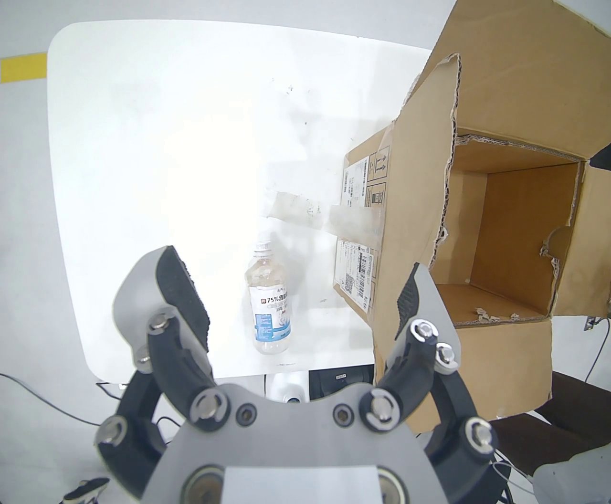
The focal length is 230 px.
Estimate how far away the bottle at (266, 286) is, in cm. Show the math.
Real size ≈ 19.8 cm
Opposite edges: (261, 233), (273, 353)
Size in pixels = √((273 - 261)² + (353 - 233)²) = 121 px
Depth = focal length · real size / size in pixels = 230 · 19.8 / 121 = 37.6 cm
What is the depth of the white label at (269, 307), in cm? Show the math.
Real size ≈ 8.7 cm
Opposite edges: (267, 287), (273, 340)
Size in pixels = √((273 - 267)² + (340 - 287)²) = 53 px
Depth = focal length · real size / size in pixels = 230 · 8.7 / 53 = 37.8 cm
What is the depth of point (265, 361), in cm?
43.9
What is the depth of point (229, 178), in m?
0.36
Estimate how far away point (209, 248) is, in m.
0.38
